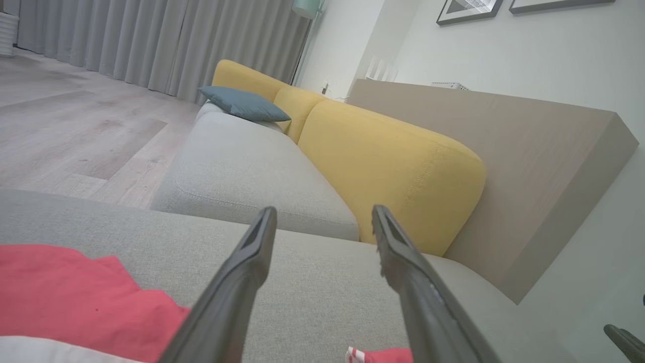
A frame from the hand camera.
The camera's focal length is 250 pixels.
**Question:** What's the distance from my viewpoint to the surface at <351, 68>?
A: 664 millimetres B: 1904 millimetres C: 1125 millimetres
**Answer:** B: 1904 millimetres

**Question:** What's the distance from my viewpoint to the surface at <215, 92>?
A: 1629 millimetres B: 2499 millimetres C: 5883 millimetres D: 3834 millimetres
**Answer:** A: 1629 millimetres

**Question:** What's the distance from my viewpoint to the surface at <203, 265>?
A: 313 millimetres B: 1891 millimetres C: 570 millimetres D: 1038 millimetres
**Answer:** A: 313 millimetres

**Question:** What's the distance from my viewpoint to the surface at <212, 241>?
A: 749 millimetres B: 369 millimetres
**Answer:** B: 369 millimetres

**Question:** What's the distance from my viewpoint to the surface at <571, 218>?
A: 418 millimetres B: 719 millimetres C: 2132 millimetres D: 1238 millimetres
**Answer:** B: 719 millimetres

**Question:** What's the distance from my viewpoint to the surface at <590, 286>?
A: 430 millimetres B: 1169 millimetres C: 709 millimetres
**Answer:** C: 709 millimetres

